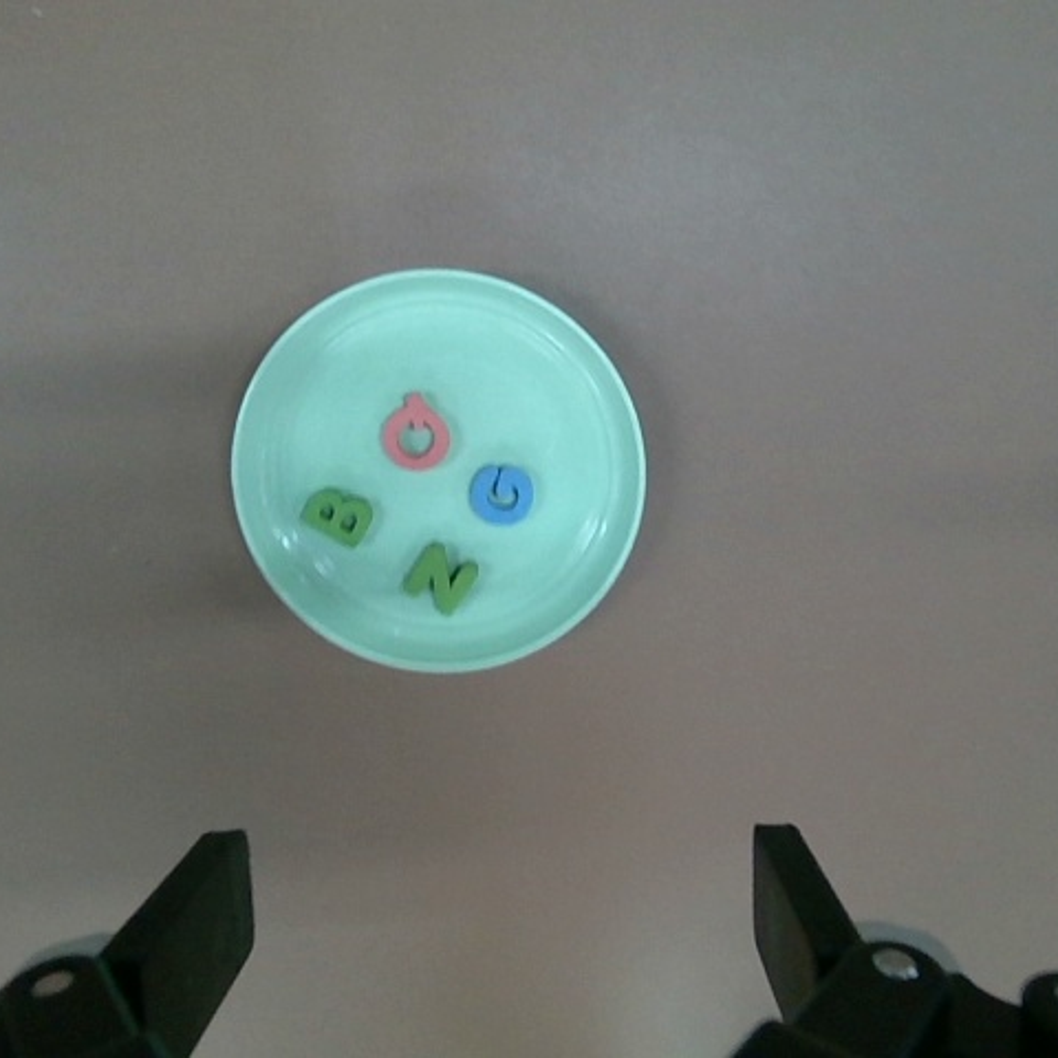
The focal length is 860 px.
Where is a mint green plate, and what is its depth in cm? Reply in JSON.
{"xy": [525, 391], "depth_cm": 42.2}
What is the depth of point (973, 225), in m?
0.416
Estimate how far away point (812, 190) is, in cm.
40.7
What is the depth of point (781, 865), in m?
0.131
